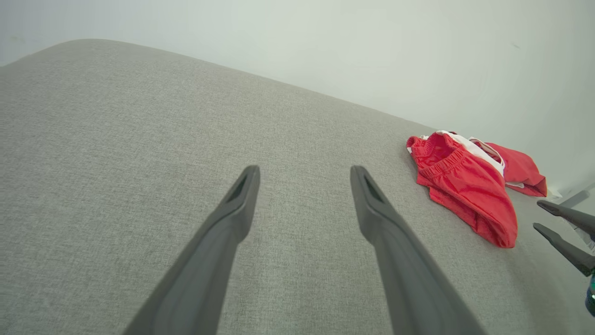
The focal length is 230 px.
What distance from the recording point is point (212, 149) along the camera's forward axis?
0.869 ft

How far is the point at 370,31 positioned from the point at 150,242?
549 millimetres

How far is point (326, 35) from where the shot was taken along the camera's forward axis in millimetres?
499

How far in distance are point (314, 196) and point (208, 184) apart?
0.380 ft

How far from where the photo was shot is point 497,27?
489 millimetres

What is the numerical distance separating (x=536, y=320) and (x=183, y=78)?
573 millimetres

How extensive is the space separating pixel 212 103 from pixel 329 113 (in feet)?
0.66

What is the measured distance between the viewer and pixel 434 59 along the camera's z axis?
54.1cm

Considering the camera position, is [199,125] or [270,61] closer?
[199,125]

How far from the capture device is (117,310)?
0.15 metres

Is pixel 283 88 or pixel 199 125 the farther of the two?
pixel 283 88

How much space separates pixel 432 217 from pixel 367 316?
165 millimetres

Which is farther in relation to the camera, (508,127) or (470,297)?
(508,127)

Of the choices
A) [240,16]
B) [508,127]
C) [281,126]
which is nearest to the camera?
[281,126]

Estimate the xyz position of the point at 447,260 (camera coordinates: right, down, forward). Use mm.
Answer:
(176, 120, 259)

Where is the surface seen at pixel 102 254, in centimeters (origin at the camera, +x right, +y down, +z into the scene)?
(-14.8, 7.4, 16.5)

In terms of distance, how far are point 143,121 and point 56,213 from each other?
125 mm

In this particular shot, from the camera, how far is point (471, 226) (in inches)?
12.01

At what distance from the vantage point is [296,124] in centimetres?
34.9

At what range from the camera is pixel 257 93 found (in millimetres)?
380

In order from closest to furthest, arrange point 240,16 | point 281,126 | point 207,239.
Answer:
point 207,239
point 281,126
point 240,16

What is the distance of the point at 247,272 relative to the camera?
0.19 meters

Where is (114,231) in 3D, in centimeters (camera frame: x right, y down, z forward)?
(-14.8, 5.9, 17.8)
